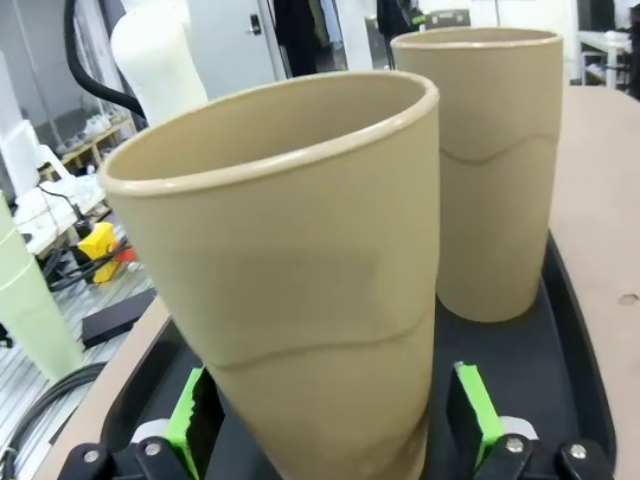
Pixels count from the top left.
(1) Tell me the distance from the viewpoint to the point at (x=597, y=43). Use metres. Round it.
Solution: 2.28
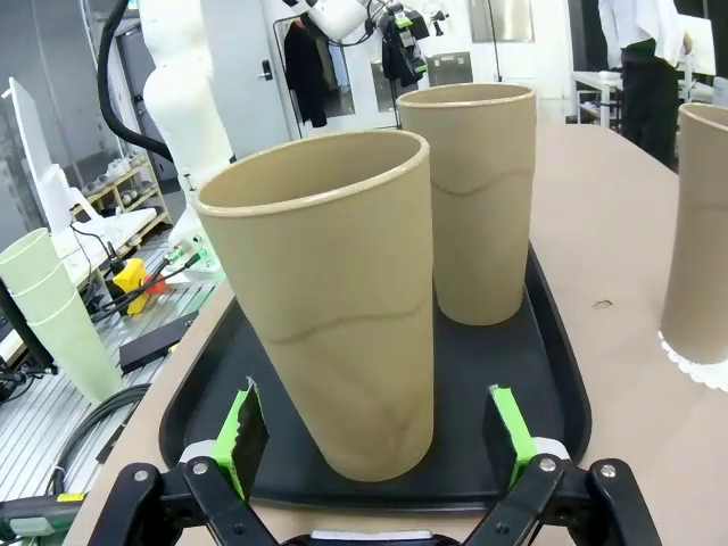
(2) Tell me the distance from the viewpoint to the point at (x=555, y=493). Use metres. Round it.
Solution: 0.08
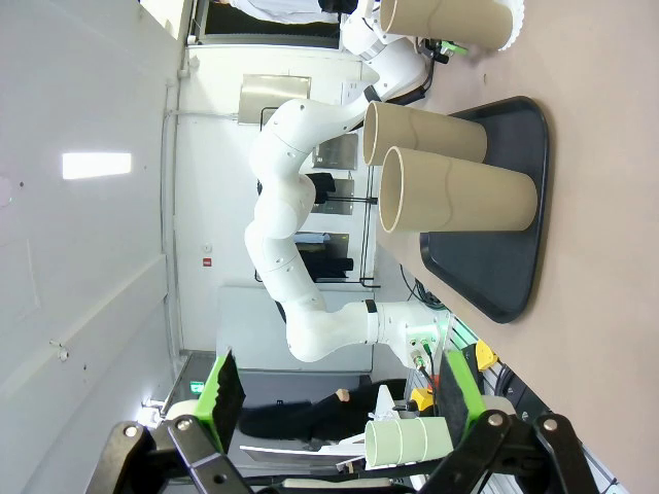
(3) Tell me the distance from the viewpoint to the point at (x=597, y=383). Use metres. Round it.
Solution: 0.25
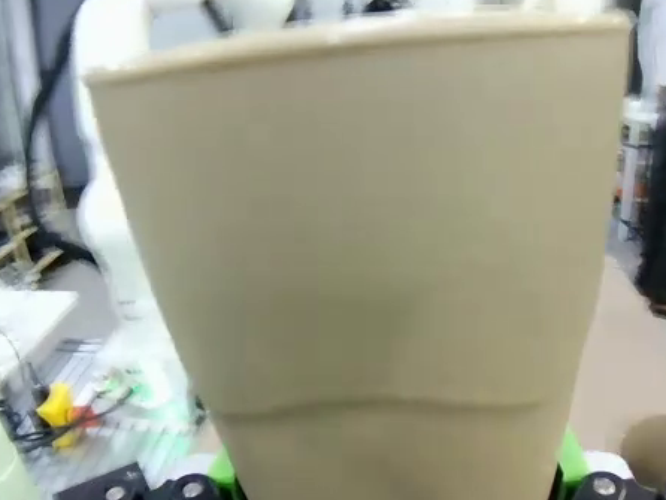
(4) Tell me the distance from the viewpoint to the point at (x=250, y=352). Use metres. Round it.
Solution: 0.08
